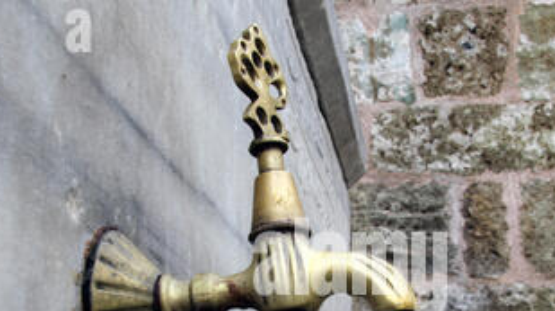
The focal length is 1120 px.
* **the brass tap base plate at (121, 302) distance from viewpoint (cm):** 54
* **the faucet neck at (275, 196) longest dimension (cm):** 4
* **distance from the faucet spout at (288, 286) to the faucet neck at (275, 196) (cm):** 6
